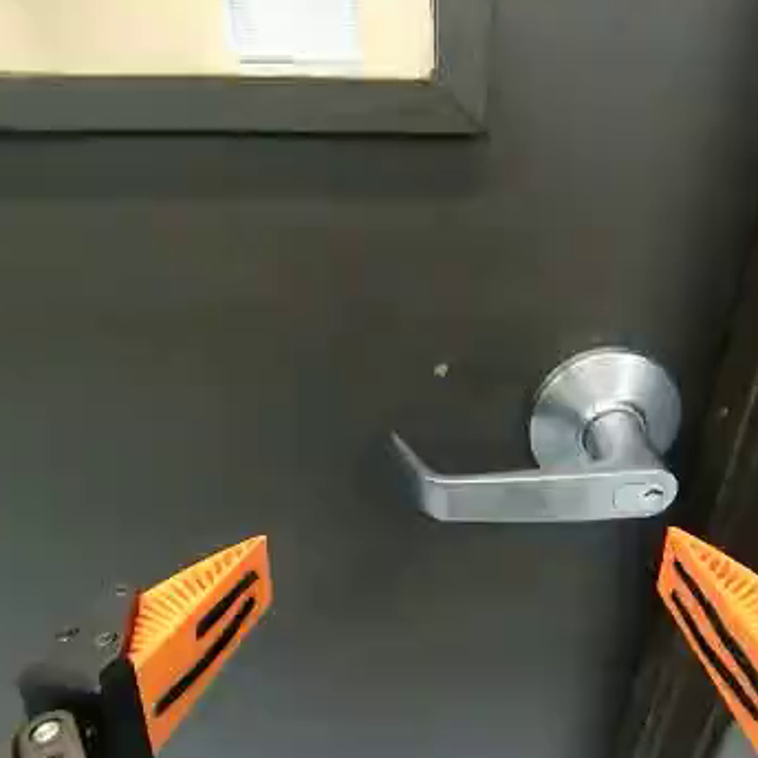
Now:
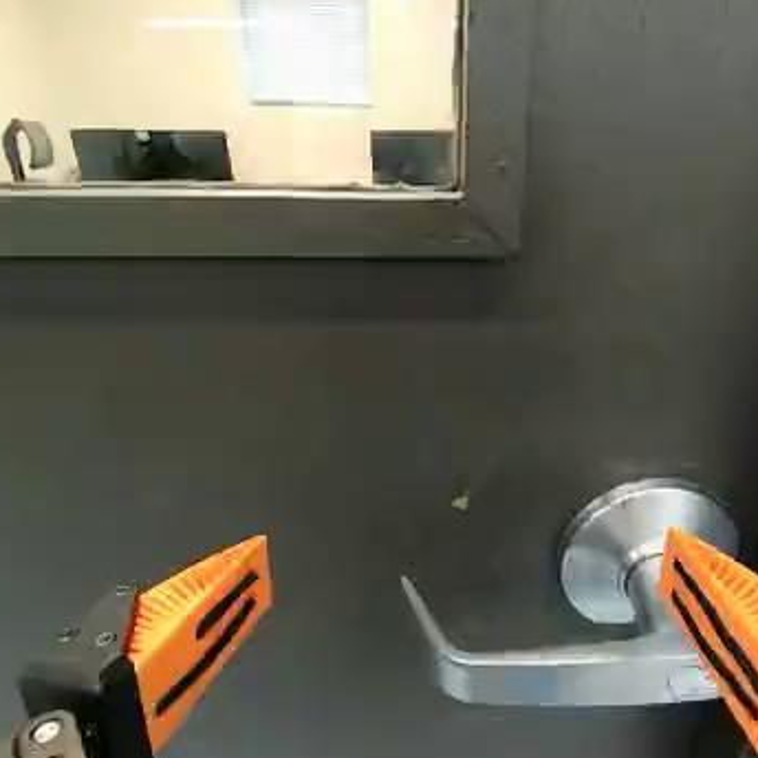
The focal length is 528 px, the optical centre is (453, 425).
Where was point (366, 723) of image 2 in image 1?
[361, 583]
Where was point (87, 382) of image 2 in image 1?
[111, 252]
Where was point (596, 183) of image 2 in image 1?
[551, 68]
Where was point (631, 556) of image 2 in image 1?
[587, 416]
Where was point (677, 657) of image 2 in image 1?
[621, 475]
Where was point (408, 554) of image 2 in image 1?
[395, 418]
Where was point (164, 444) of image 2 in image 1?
[179, 311]
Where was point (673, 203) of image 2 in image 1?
[617, 87]
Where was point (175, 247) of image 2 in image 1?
[190, 120]
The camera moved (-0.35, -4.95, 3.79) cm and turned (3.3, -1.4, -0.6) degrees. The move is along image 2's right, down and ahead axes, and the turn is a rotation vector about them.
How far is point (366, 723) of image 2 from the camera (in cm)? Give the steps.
Match in image 1: (361, 583)
Lens distortion: small
With the camera's turn undone = (361, 583) rotated by (-3.3, 1.4, 0.6) degrees = (371, 615)
Parallax in y = 615 - 723 = -108 px
Pixels from centre = 615 - 425 = 190 px
Depth = (focal length × move down - pixels from centre × move ahead) / parallax = (528 × (-4.95) - 190 × 3.79) / (-108) = (-2613.6 - 720.1) / (-108) = -3333.7 / (-108) = 30.9 cm
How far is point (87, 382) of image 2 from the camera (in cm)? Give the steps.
Match in image 1: (111, 252)
Lens distortion: small
With the camera's turn undone = (111, 252) rotated by (-3.3, 1.4, 0.6) degrees = (136, 284)
Parallax in y = 284 - 382 = -98 px
Pixels from centre = 284 - 425 = -141 px
Depth = (focal length × move down - pixels from centre × move ahead) / parallax = (528 × (-4.95) - (-141) × 3.79) / (-98) = (-2613.6 - (-534.39)) / (-98) = -2079.21 / (-98) = 21.2 cm
